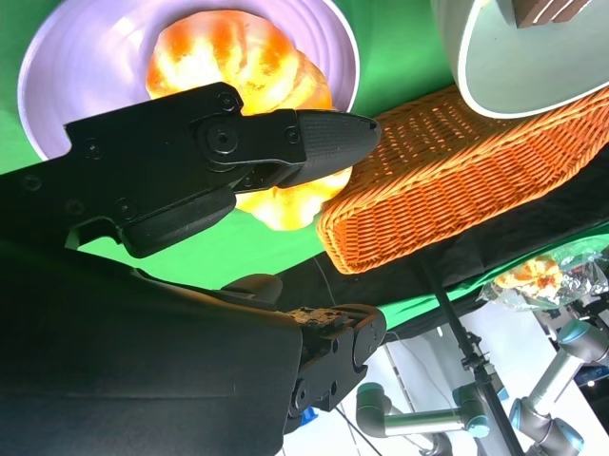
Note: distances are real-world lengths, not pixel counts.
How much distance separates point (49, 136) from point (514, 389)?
6.908ft

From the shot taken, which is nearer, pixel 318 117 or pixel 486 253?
pixel 318 117

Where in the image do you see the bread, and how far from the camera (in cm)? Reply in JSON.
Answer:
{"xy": [229, 48], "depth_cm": 17.9}

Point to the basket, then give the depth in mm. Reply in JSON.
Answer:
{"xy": [457, 181], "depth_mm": 434}

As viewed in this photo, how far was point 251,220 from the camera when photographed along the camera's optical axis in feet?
1.318

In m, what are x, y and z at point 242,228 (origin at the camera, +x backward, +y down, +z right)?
(-0.410, 0.001, -0.075)

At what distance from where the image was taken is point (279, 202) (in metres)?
0.269

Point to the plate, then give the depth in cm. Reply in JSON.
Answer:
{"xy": [57, 77], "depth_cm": 18.2}

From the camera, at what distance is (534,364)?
5.841 ft

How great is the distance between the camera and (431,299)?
2.930 ft

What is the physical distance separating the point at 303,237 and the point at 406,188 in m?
0.237

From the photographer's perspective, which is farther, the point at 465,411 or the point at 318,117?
the point at 465,411

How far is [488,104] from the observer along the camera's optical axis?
0.745 ft

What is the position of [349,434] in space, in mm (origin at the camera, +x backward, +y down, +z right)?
(-1907, 1082, 206)

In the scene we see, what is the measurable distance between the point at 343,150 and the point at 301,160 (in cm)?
1.6

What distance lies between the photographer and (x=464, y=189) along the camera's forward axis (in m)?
0.432

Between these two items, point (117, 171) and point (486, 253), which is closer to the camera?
point (117, 171)

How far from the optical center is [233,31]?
7.07 inches

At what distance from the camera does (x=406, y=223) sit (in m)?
0.431

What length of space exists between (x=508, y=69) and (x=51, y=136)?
0.907 ft
